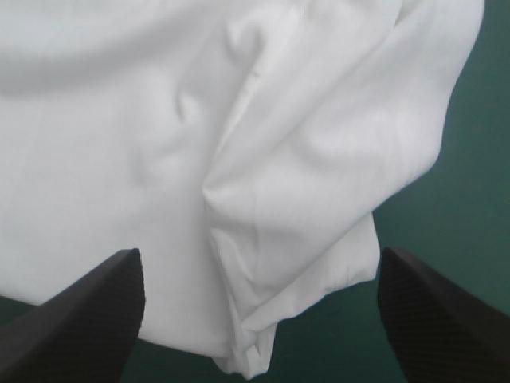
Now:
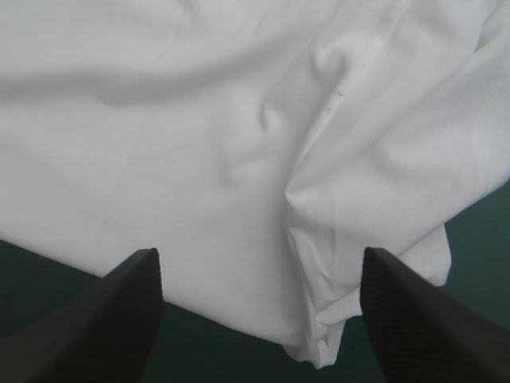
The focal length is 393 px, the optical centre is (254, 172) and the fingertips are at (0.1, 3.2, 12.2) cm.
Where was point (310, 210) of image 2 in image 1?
[230, 207]
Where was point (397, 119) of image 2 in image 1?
[317, 102]
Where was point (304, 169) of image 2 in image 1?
[223, 162]
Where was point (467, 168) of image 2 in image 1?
[392, 154]
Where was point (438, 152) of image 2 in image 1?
[362, 137]
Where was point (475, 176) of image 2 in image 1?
[399, 162]
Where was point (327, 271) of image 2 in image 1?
[250, 274]
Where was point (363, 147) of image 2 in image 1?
[284, 134]
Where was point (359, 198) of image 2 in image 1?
[282, 191]
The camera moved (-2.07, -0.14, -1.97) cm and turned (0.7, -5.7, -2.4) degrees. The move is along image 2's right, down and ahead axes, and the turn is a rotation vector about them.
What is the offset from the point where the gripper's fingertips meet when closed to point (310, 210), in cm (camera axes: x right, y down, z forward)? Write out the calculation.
Match in image 1: (230, 207)
Lens distortion: small
With the camera's turn undone = (230, 207) rotated by (-0.7, 5.7, 2.4) degrees = (268, 212)
Parallax in x = 268 − 310 = -42 px
Pixels from centre = 268 − 254 = 14 px
Depth = (focal length × move right − pixels from centre × move ahead) / parallax = (393 × (-2.07) − 14 × (-1.97)) / (-42) = (-813.51 − (-27.58)) / (-42) = -785.93 / (-42) = 18.7 cm
Right of the camera = (x − centre x) × depth / focal length = (310 − 254) × 18.7 / 393 = 2.7 cm
Down from the camera = (y − centre y) × depth / focal length = (210 − 172) × 18.7 / 393 = 1.8 cm
Offset = (right, down, depth) − fingertips = (2.7, 1.8, 18.7) − (0.1, 3.2, 12.2) = (2.6, -1.4, 6.5) cm
Between the fingers? no
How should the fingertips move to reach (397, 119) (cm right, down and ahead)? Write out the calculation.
Match in image 1: (317, 102)
Lens distortion: small
With the camera's turn undone = (317, 102) rotated by (-0.7, 5.7, 2.4) degrees = (361, 109)
Parallax in x = 361 − 397 = -36 px
Pixels from centre = 361 − 254 = 107 px
Depth = (focal length × move right − pixels from centre × move ahead) / parallax = (393 × (-2.07) − 107 × (-1.97)) / (-36) = (-813.51 − (-210.79)) / (-36) = -602.72 / (-36) = 16.7 cm
Right of the camera = (x − centre x) × depth / focal length = (397 − 254) × 16.7 / 393 = 6.1 cm
Down from the camera = (y − centre y) × depth / focal length = (119 − 172) × 16.7 / 393 = -2.3 cm
Offset = (right, down, depth) − fingertips = (6.1, -2.3, 16.7) − (0.1, 3.2, 12.2) = (6.0, -5.5, 4.5) cm
Between the fingers? no
